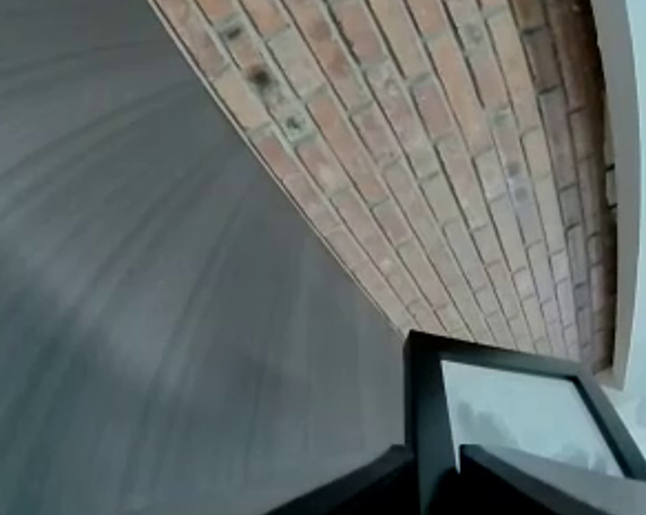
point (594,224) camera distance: 27.6 in
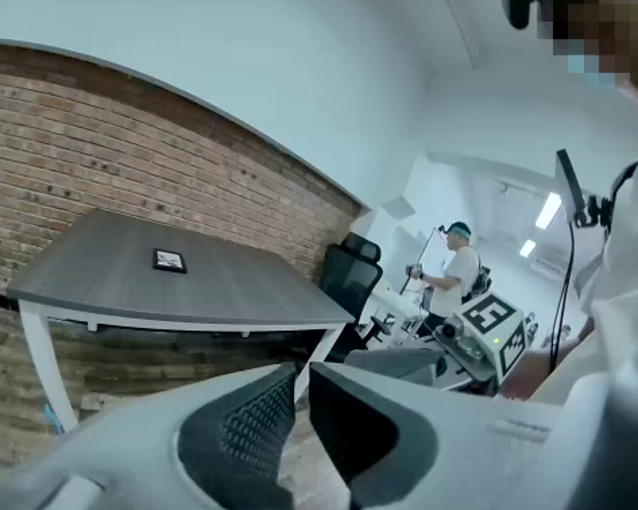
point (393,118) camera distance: 62.3 in
